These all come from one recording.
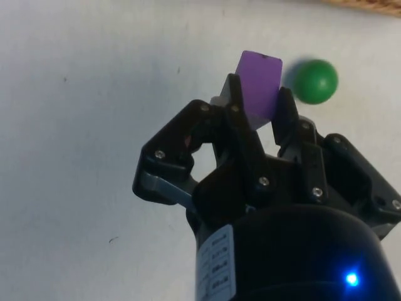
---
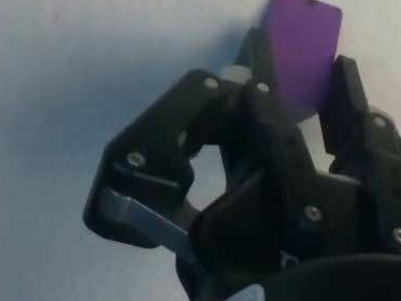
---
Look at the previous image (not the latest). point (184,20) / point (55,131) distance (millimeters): 183
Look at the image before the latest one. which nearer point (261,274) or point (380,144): point (261,274)
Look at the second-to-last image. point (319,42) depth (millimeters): 381
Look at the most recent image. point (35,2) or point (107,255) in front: point (35,2)
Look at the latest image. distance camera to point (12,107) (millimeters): 274
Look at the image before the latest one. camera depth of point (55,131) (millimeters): 417
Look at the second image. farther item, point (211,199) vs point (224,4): point (211,199)
